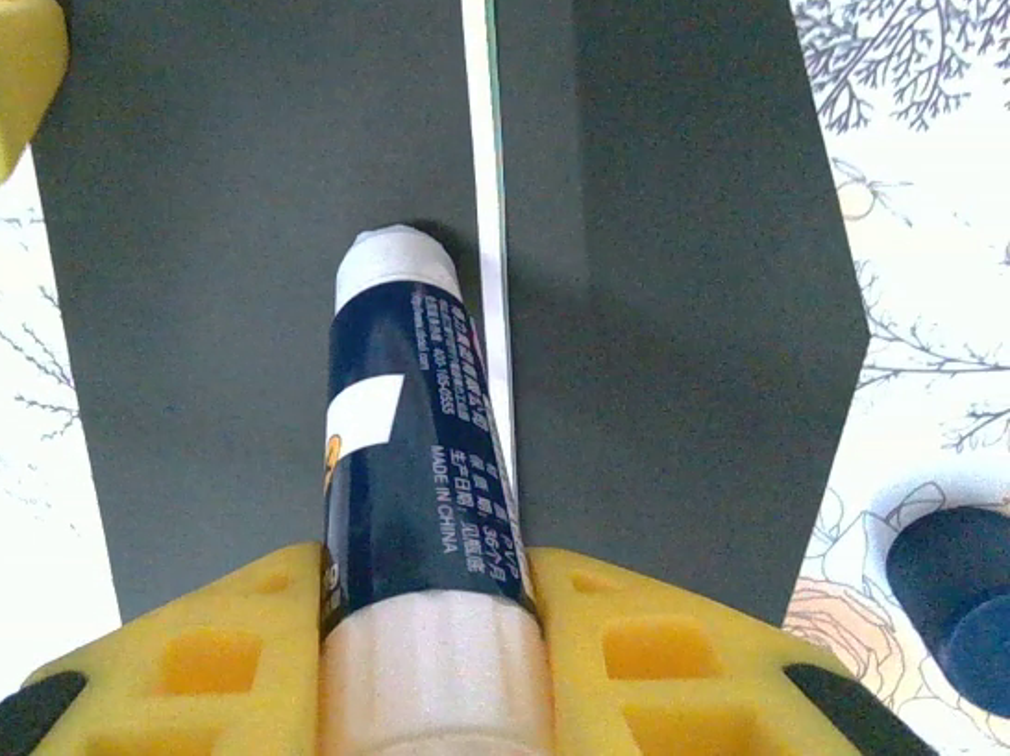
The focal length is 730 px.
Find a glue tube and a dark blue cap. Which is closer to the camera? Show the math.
Glue tube: pixel (431, 658), depth ≈ 6.7 cm
Dark blue cap: pixel (949, 557), depth ≈ 12.2 cm
Depths: 6.7 < 12.2
Closer to the camera: glue tube
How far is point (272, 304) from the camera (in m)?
0.158
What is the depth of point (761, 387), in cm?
13.5
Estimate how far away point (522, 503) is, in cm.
15.3
